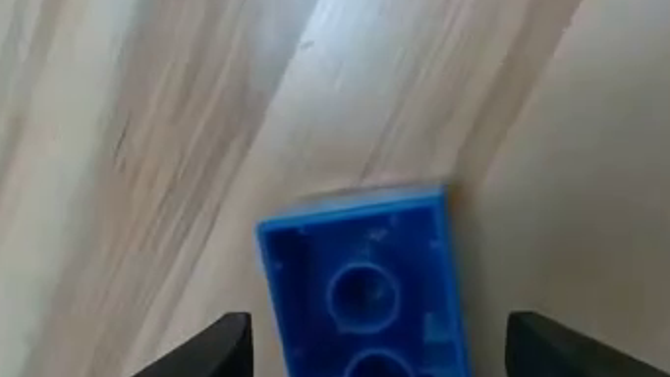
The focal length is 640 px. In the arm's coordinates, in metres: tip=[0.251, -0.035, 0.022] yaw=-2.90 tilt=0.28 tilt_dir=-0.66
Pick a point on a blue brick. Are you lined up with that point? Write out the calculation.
Blue brick: pixel (378, 374)
Going straight down, the gripper lands at: (384, 327)
Gap right in the image ≈ -0.001 m
Gap up in the image ≈ -0.009 m
Image right, in the arm's axes = (cos(yaw), sin(yaw)) = (cos(-2.90), sin(-2.90)) = (-0.971, -0.239)
Image up, in the arm's axes = (-sin(yaw), cos(yaw)) = (0.239, -0.971)
Move = gap right · image right + gap up · image up = -0.001 · (-0.971, -0.239) + (-0.009) · (0.239, -0.971) = (-0.001, 0.009) m
New position = tip + move = (0.251, -0.035) + (-0.001, 0.009) = (0.250, -0.026) m
Length of the move = √((-0.001)² + 0.009²) = 0.009 m
Lined up (within 0.02 m)? 0.009 < 0.02, so yes
